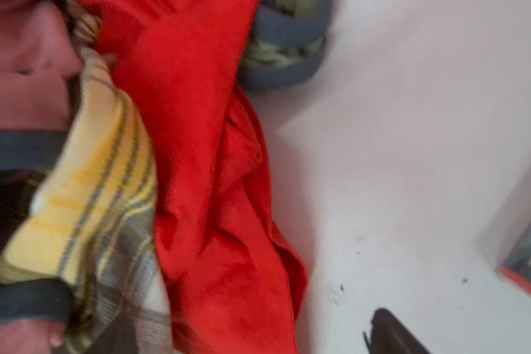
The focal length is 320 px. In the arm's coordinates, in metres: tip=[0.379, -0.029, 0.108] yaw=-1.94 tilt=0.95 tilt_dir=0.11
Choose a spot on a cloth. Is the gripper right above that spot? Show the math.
Cloth: pixel (175, 25)
Going straight down, the gripper lands at: (337, 300)
Gap right in the picture ≈ -0.054 m
Gap up in the picture ≈ 0.134 m
Picture right, in the arm's axes = (cos(yaw), sin(yaw)) = (cos(-1.94), sin(-1.94)) = (-0.361, -0.933)
Picture up, in the arm's axes = (-sin(yaw), cos(yaw)) = (0.933, -0.361)
Move = gap right × picture right + gap up × picture up = -0.054 × (-0.361, -0.933) + 0.134 × (0.933, -0.361) = (0.145, 0.002) m
New position = tip + move = (0.379, -0.029) + (0.145, 0.002) = (0.524, -0.027) m
Distance to move = √(0.145² + 0.002²) = 0.145 m
Lined up (within 0.02 m)? 0.145 ≥ 0.02, so no
